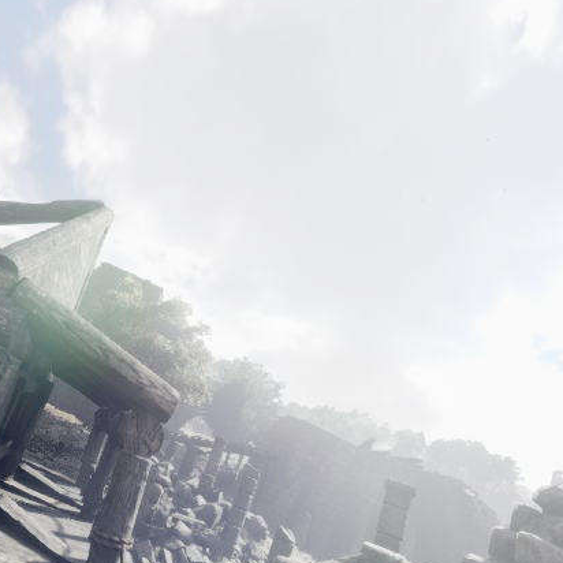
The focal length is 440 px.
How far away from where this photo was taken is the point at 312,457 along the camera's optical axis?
2529cm

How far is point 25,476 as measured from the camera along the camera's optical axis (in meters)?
9.90

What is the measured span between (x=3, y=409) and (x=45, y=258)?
2878mm

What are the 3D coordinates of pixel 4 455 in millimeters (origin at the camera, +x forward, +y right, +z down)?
(7828, -5244, 3326)

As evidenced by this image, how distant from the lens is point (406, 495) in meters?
7.87

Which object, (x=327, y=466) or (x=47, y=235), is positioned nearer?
(x=47, y=235)

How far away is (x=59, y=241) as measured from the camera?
6.78m

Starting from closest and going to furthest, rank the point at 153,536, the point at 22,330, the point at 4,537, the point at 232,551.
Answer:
1. the point at 22,330
2. the point at 4,537
3. the point at 153,536
4. the point at 232,551

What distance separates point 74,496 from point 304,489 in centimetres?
1751

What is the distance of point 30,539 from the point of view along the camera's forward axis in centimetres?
600

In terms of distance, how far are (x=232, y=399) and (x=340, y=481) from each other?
15870 millimetres

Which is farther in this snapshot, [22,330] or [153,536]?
[153,536]

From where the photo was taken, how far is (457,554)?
23.9 metres

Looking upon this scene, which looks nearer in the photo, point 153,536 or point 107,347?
point 107,347

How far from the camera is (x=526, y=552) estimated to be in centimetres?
508

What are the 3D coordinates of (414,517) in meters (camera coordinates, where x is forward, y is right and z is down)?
(27.25, 8.57, 15.36)

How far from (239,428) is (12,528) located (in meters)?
31.1

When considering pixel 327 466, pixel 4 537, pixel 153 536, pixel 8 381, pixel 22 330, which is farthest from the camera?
pixel 327 466

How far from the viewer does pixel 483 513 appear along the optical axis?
24.4m

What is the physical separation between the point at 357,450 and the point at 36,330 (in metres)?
25.0

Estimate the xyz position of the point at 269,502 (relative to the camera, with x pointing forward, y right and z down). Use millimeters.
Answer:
(23682, -688, 12601)

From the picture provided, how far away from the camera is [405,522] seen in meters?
7.73

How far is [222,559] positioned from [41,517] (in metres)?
6.81
